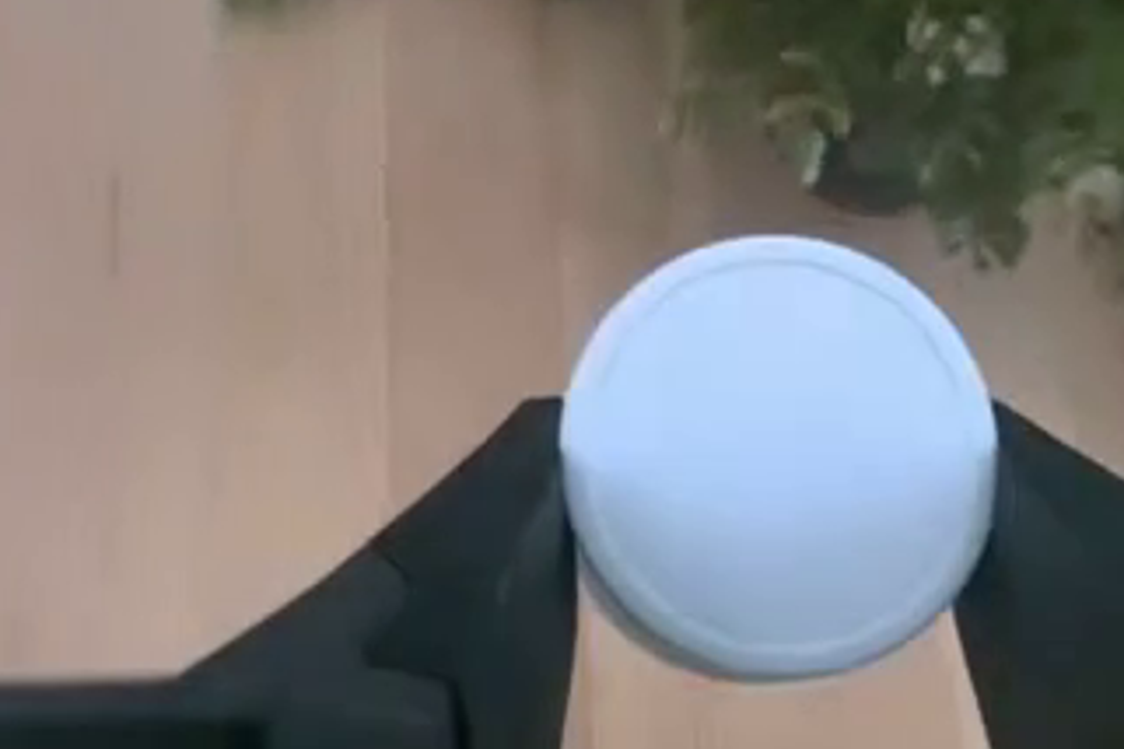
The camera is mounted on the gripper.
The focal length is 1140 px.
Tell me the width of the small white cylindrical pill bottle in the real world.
35mm.
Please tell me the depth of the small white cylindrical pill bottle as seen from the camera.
90mm.
